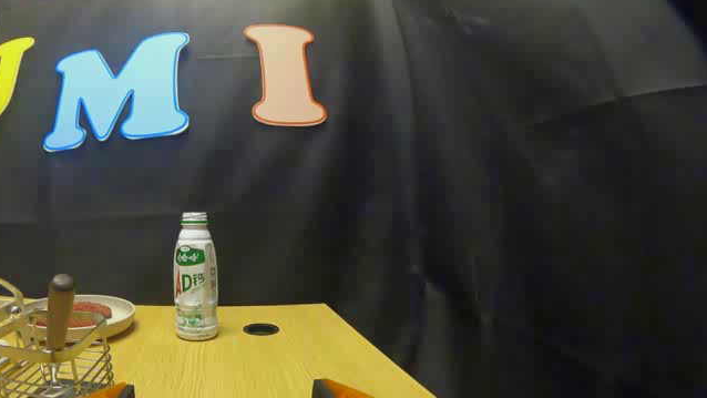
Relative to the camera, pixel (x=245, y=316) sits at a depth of 58 cm.
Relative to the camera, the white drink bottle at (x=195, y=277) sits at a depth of 43 cm.
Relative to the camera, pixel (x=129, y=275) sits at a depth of 60 cm.
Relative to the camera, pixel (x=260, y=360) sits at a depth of 38 cm.
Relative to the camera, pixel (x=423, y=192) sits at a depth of 84 cm.
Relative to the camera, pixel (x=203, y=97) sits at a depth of 69 cm.
